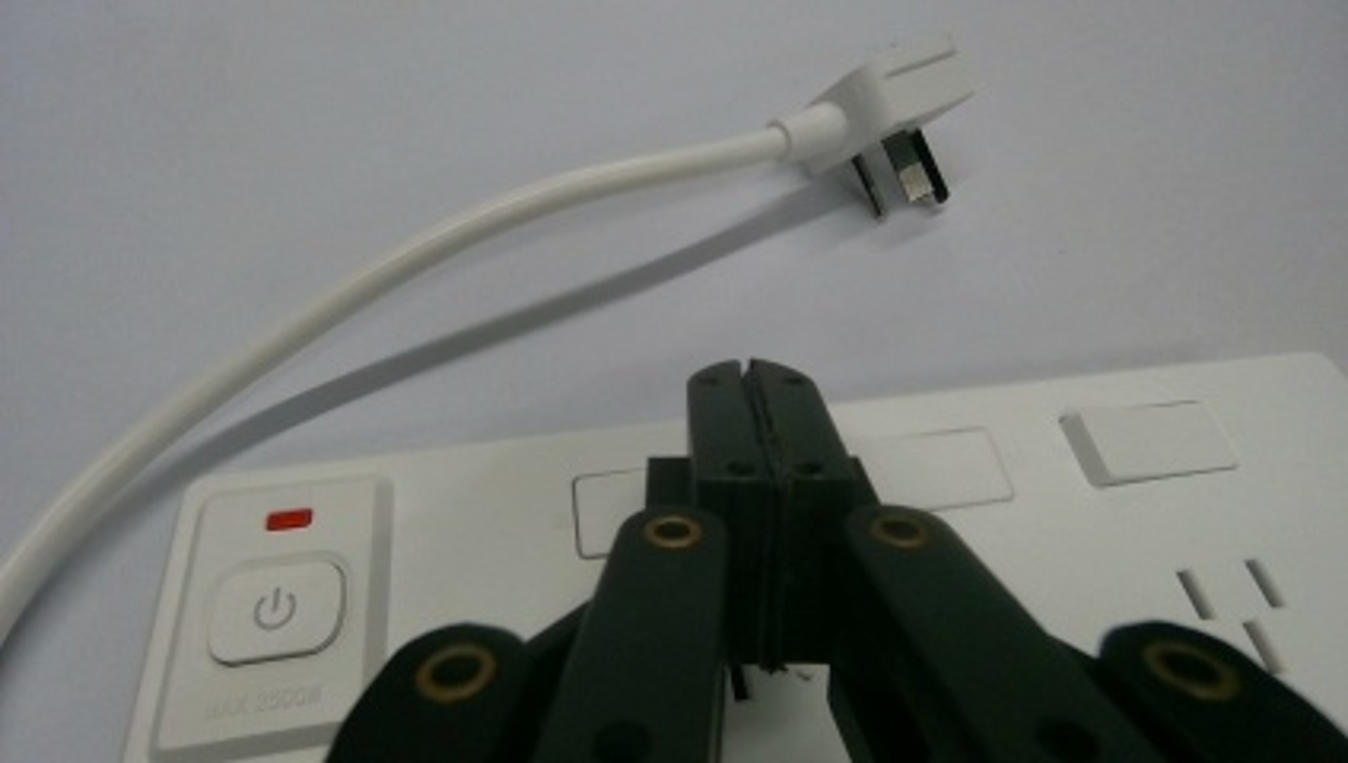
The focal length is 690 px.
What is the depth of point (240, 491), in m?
0.108
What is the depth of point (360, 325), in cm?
15.8
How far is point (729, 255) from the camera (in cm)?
17.4
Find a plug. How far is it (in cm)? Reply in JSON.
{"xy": [872, 112], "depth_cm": 15.9}
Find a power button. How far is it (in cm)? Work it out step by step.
Position in the image: (278, 608)
Opposite edges: (210, 619), (346, 602)
Size in the image = √((346 - 210)² + (619 - 602)²) = 137 px
Real size ≈ 1.8 cm
Distance = focal length · real size / size in the image = 690 · 1.8 / 137 = 9.1 cm
